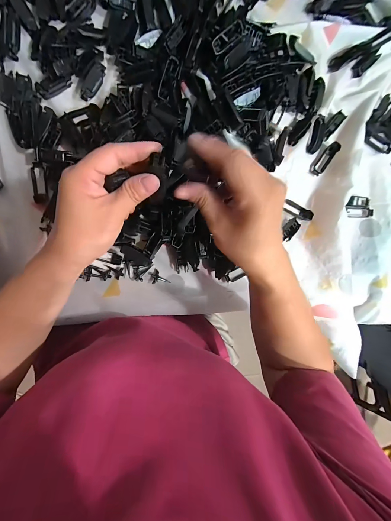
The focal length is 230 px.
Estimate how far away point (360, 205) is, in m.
0.389
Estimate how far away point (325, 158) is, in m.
0.374
